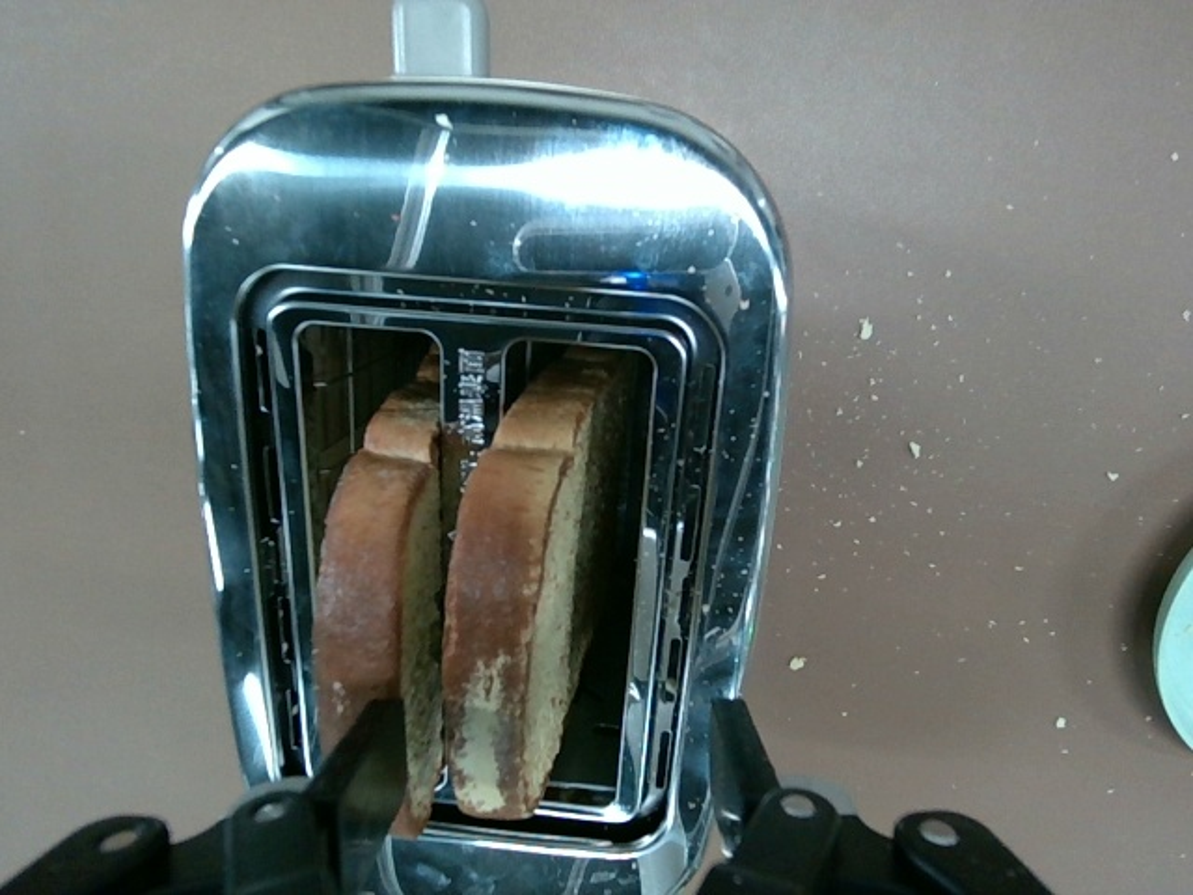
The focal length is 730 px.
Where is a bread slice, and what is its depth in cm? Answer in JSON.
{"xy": [541, 495], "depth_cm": 14.9}
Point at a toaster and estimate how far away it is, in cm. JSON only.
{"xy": [481, 224], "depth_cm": 16.1}
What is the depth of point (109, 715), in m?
0.449
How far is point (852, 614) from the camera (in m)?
0.387
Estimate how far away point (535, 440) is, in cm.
16.1
